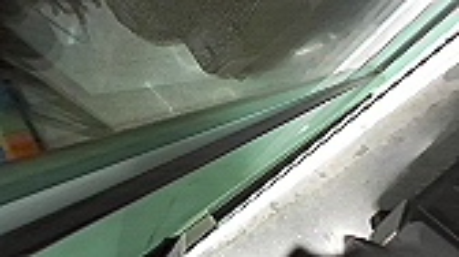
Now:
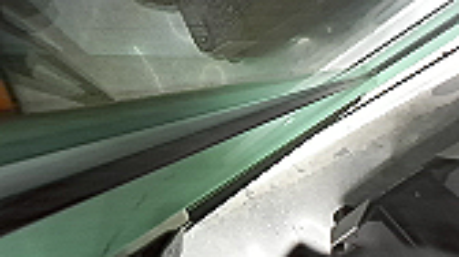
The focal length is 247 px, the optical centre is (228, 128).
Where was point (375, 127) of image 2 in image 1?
[391, 120]
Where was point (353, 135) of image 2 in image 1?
[370, 131]
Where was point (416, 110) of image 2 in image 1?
[431, 98]
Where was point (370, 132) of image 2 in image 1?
[387, 126]
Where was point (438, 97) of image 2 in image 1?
[451, 81]
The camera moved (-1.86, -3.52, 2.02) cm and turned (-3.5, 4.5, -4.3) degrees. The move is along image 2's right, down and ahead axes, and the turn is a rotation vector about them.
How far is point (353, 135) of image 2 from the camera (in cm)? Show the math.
Match in image 1: (370, 131)
Lens distortion: small
Corrected for the turn = (370, 131) rotated by (3.5, -4.5, 4.3) degrees = (345, 126)
Disparity in y = 126 - 135 = -9 px, too small to triangulate
Estimated depth ≈ 87.2 cm
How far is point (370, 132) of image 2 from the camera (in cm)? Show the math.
Match in image 1: (387, 126)
Lens distortion: small
Corrected for the turn = (387, 126) rotated by (3.5, -4.5, 4.3) degrees = (361, 122)
Disparity in y = 122 - 132 = -10 px
Pixels from centre = 122 - 128 = -6 px
Depth = (focal length · move down - pixels from centre · move ahead) / disparity = (247 · (-3.52) - (-6) · 2.02) / (-10) = (-869.44 - (-12.12)) / (-10) = -857.32 / (-10) = 85.7 cm
